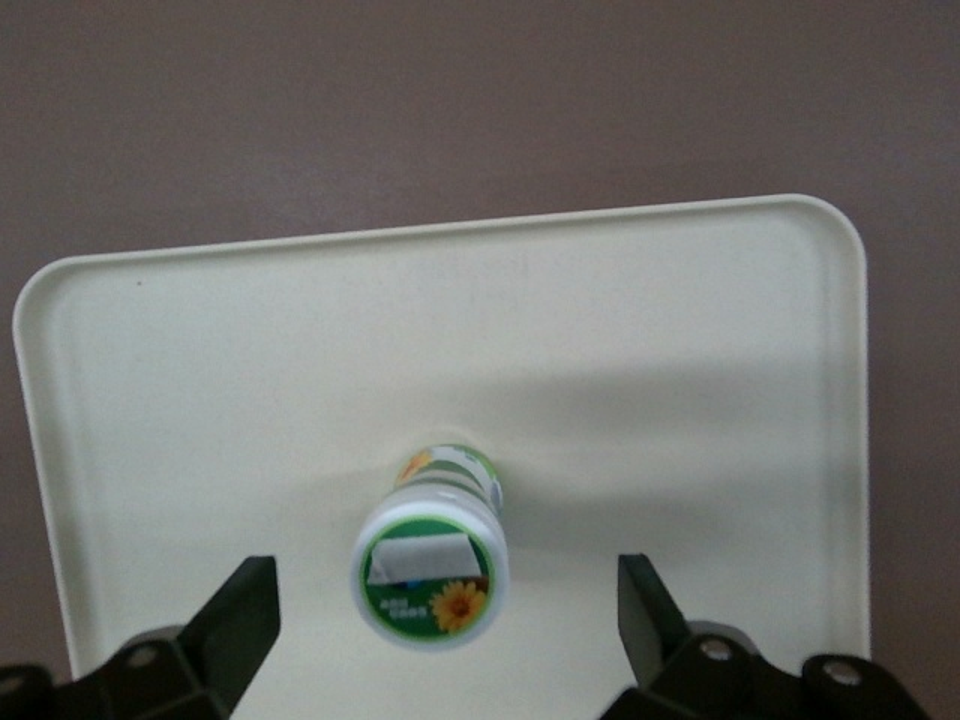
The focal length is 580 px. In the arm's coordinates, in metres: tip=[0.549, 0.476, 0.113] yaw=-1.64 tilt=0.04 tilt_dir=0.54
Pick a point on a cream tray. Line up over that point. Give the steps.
Cream tray: at (674, 375)
Spot straight below the gripper: (461, 510)
Gap right in the picture ≈ 0.095 m
Gap up in the picture ≈ 0.034 m
Picture right, in the arm's axes = (cos(yaw), sin(yaw)) = (cos(-1.64), sin(-1.64)) = (-0.069, -0.998)
Picture up, in the arm's axes = (-sin(yaw), cos(yaw)) = (0.998, -0.069)
Move = gap right × picture right + gap up × picture up = 0.095 × (-0.069, -0.998) + 0.034 × (0.998, -0.069) = (0.027, -0.097) m
Goal = tip + move = (0.549, 0.476) + (0.027, -0.097) = (0.576, 0.379) m
Length of the move = √(0.027² + (-0.097)²) = 0.101 m
Lined up already (within 0.02 m)? 0.101 ≥ 0.02, so no
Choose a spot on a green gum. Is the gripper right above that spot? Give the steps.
Green gum: at (432, 560)
Spot straight below the gripper: (461, 510)
Gap right in the picture ≈ -0.009 m
Gap up in the picture ≈ -0.016 m
Picture right, in the arm's axes = (cos(yaw), sin(yaw)) = (cos(-1.64), sin(-1.64)) = (-0.069, -0.998)
Picture up, in the arm's axes = (-sin(yaw), cos(yaw)) = (0.998, -0.069)
Move = gap right × picture right + gap up × picture up = -0.009 × (-0.069, -0.998) + (-0.016) × (0.998, -0.069) = (-0.015, 0.010) m
Goal = tip + move = (0.549, 0.476) + (-0.015, 0.010) = (0.534, 0.486) m
Length of the move = √((-0.015)² + 0.010²) = 0.018 m
Lined up (within 0.02 m)? 0.018 < 0.02, so yes
